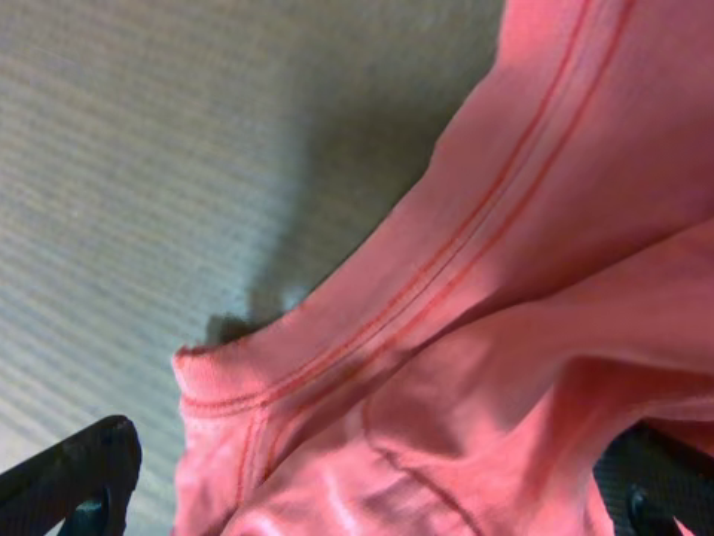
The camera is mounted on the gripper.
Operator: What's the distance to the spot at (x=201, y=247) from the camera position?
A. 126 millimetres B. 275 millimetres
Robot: A
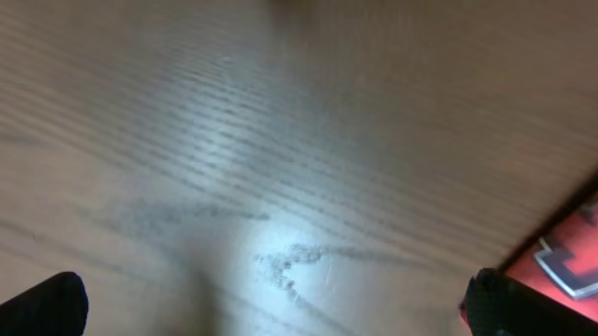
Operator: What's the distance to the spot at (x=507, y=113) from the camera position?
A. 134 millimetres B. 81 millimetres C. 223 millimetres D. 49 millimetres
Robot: C
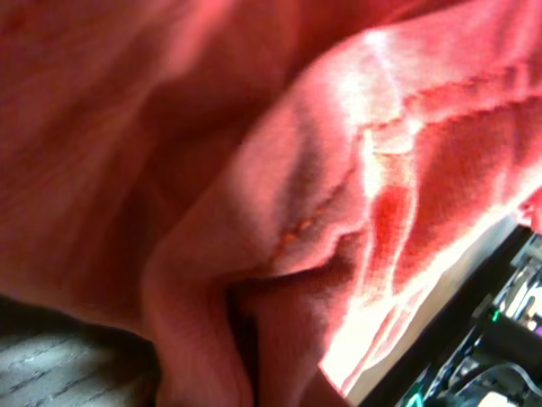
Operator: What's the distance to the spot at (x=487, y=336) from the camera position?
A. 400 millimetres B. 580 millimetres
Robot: A
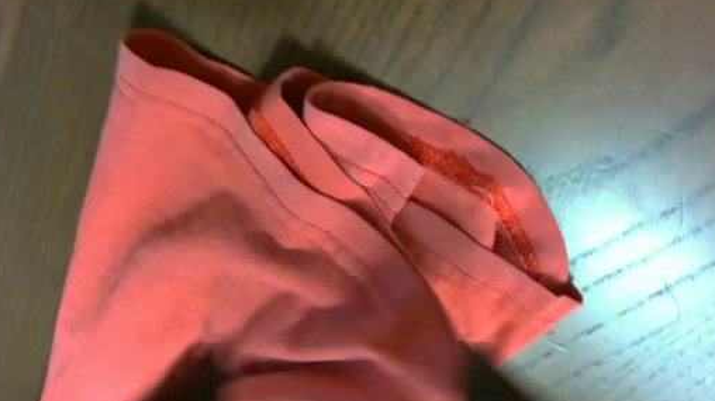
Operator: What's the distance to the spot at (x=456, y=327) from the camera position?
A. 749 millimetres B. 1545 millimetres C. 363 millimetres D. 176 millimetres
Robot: D
